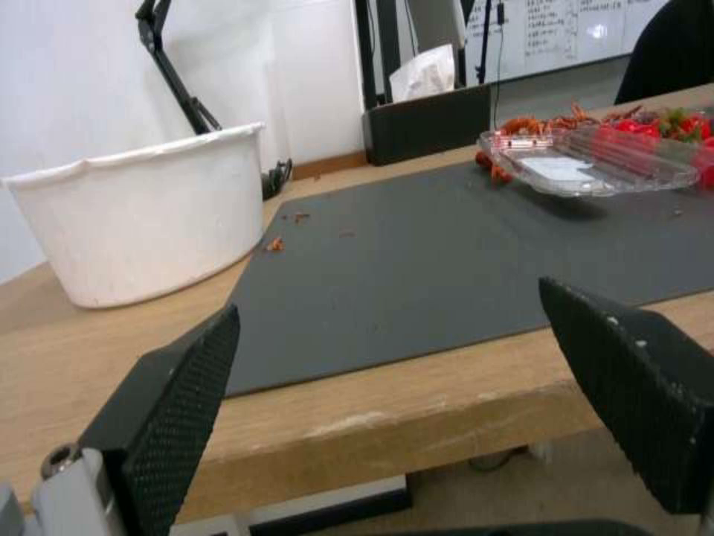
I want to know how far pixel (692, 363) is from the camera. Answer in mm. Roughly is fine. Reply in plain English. Depth: 70 mm.
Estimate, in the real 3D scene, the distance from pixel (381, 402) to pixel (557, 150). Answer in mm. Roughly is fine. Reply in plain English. Roughly 328 mm.
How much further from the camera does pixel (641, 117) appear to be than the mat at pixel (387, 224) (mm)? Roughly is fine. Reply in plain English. Depth difference is 59 mm.
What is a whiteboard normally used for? Writing and displaying notes
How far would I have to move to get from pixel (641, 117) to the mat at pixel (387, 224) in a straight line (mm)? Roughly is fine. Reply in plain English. Looks like 314 mm.
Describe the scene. A wooden table holds a dark grey mat, a large white tub on the left and a clear plastic container with reddish items near it on the right. A dark box with a white tissue sticking out stands at the back, and a whiteboard with writing is behind it. Two black gripper fingers frame the view from either side.
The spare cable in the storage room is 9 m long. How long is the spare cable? 9 m
